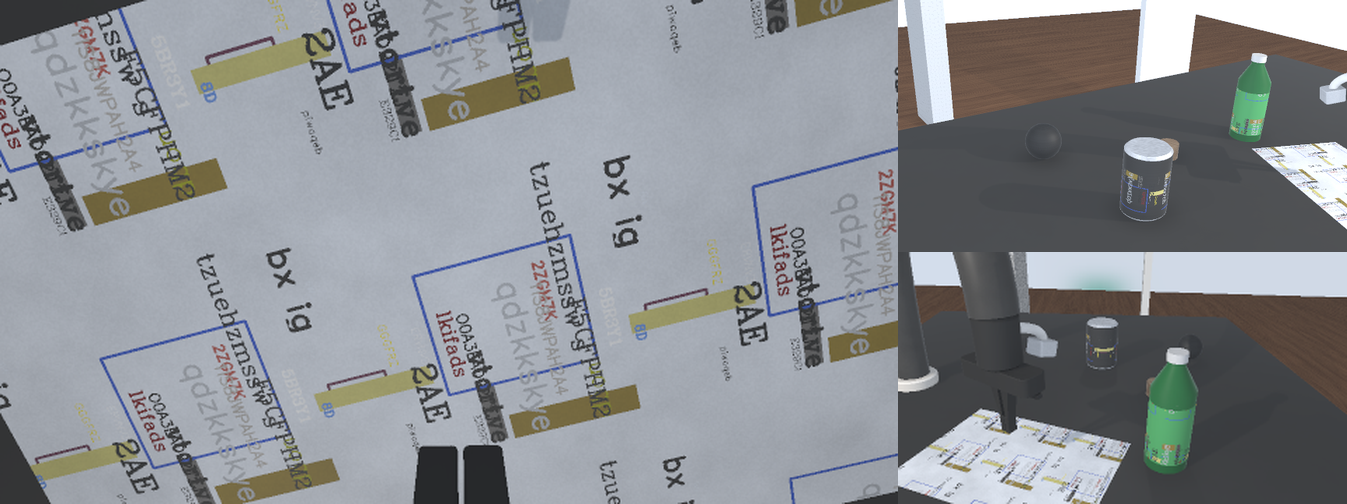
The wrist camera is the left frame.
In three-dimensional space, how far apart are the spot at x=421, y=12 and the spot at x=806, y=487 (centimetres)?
approx. 19.7 centimetres
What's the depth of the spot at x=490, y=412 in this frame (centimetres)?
approx. 17.1 centimetres
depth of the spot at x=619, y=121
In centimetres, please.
approx. 14.8 centimetres
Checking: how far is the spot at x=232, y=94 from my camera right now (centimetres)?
approx. 14.6 centimetres
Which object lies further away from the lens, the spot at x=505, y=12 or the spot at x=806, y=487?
the spot at x=806, y=487
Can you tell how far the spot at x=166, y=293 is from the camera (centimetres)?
approx. 16.1 centimetres
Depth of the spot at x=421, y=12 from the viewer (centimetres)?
approx. 14.0 centimetres
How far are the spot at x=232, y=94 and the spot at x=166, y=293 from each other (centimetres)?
approx. 6.4 centimetres
